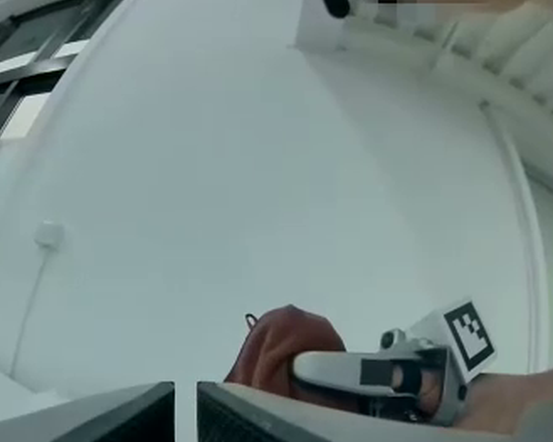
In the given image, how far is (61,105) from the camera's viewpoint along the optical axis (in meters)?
0.866

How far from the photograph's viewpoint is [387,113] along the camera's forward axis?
1.138m

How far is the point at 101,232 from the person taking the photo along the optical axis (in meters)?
0.670

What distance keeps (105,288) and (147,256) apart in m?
0.164

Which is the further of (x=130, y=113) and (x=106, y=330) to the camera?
(x=130, y=113)

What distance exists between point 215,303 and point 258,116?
0.708 m

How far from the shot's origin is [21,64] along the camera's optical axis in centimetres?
141.9

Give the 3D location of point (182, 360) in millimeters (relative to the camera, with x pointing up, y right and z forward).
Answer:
(-371, -229, 574)

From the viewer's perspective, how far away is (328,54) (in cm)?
126.5

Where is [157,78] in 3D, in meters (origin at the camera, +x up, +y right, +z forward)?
(0.670, -0.482, 1.006)

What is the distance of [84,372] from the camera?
0.484m

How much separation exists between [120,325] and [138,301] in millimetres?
89

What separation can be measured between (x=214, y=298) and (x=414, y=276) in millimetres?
644

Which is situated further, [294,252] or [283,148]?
[283,148]

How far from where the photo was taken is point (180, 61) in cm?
107.7

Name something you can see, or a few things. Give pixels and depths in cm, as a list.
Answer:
- cloth (284, 336): 20.4 cm

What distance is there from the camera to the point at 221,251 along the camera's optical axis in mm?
726

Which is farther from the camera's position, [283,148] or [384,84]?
[384,84]
